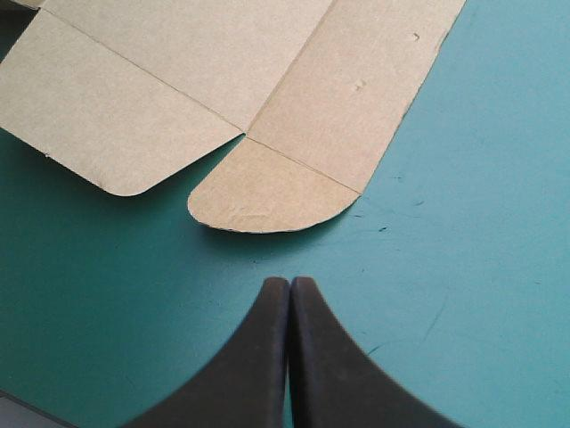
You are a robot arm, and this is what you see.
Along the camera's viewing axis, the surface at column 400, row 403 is 6.6 cm out.
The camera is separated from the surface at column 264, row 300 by 10.3 cm.
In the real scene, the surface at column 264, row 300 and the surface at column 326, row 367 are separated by 2.9 cm, point to point.
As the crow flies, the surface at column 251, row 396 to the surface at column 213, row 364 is 1.2 cm.
